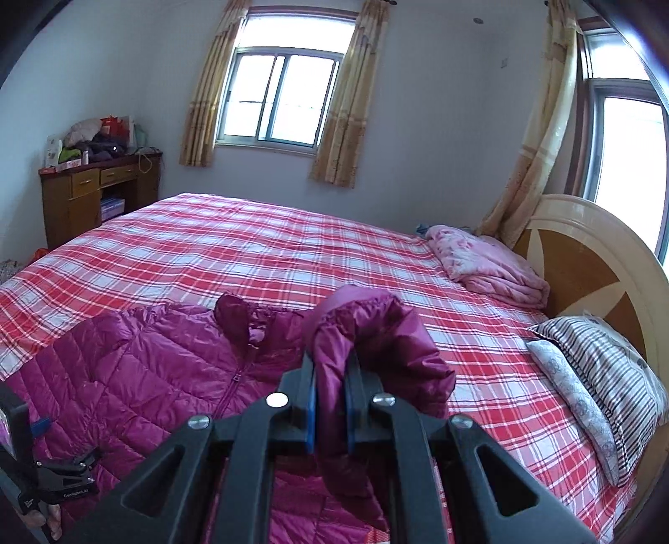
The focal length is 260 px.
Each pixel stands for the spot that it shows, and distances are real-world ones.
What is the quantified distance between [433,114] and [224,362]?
7.253ft

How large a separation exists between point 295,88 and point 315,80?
189 mm

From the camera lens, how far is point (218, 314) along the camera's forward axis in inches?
15.64

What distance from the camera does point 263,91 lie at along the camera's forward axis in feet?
5.579

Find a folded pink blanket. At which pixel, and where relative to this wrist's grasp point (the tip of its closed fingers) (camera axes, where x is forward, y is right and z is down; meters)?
(489,264), offset (0.693, 0.617, -0.110)

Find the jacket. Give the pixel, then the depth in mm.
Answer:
[146, 368], 254 mm

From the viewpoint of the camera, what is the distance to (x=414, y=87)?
1.521m

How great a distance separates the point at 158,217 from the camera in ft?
2.714

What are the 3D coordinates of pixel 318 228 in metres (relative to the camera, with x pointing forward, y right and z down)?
(1.060, -0.033, -0.232)

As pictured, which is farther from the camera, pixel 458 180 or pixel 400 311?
pixel 458 180

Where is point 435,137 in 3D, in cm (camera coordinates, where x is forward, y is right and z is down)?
(169.2, 88.6, -119.0)

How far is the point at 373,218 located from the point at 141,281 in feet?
6.071

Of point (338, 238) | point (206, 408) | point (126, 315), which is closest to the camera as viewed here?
point (206, 408)

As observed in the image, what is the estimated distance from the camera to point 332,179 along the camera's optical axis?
1839mm

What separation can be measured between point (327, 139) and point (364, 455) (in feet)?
6.660

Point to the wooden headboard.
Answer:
[593,260]

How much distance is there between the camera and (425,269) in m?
0.892

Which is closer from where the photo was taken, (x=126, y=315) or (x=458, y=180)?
(x=126, y=315)

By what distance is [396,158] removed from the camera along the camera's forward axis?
5.951 feet

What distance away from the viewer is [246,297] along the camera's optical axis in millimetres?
517

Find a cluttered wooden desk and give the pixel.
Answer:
(96, 192)
